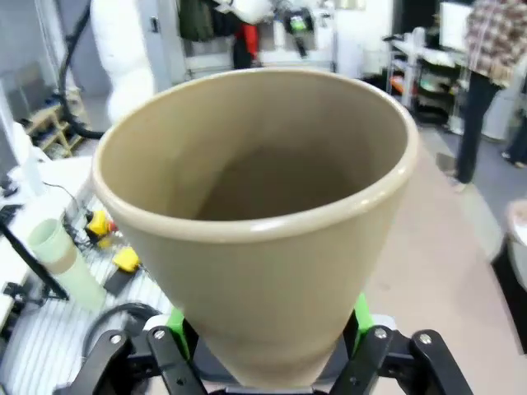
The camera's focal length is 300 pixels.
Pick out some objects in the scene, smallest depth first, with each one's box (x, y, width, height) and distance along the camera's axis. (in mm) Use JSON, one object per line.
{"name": "computer monitor", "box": [440, 2, 32, 51], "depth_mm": 1854}
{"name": "wooden rack", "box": [26, 91, 63, 68], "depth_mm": 2388}

